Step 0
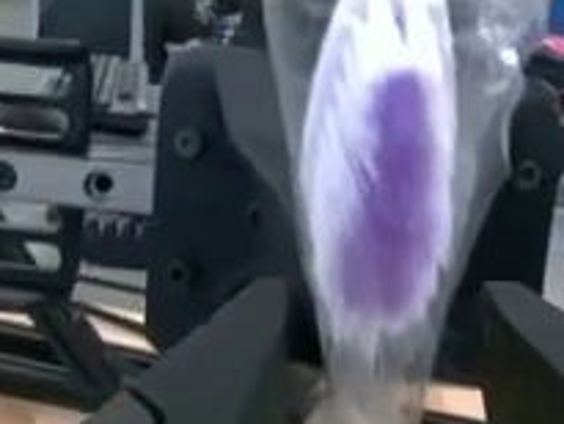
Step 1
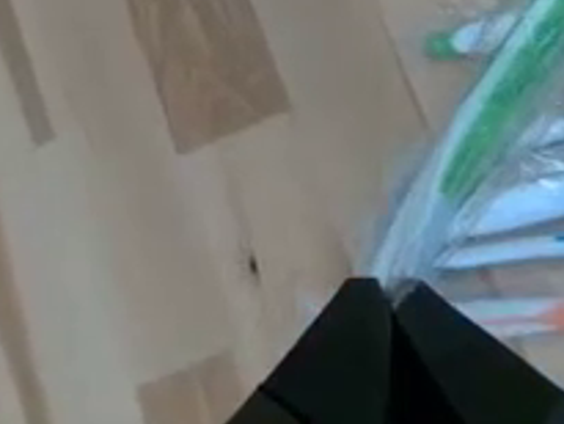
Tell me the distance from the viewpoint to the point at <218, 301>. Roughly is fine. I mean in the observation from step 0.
Approximately 7 in.
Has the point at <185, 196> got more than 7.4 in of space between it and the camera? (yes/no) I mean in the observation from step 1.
Yes.
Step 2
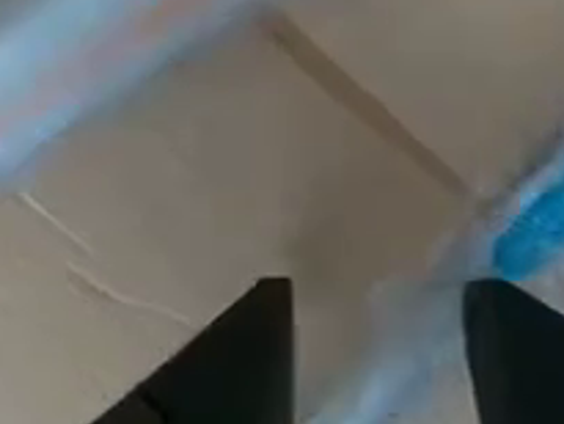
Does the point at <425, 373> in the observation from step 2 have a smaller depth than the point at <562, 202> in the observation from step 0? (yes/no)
Yes.
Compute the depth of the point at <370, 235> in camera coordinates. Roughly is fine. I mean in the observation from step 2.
Approximately 4 in.
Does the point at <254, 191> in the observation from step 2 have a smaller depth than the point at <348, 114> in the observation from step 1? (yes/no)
Yes.
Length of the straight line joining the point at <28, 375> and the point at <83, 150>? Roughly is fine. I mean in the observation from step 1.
Approximately 3 in.
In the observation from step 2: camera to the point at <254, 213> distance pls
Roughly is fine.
Approximately 4 in.
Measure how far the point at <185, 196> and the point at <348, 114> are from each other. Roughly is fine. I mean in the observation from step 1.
Approximately 3 in.
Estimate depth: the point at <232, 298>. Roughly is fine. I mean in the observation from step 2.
Approximately 4 in.
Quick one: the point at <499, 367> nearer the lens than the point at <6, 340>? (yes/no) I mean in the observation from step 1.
Yes.
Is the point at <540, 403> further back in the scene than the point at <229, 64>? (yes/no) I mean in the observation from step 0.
No.
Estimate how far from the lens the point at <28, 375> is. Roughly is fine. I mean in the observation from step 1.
Approximately 13 in.
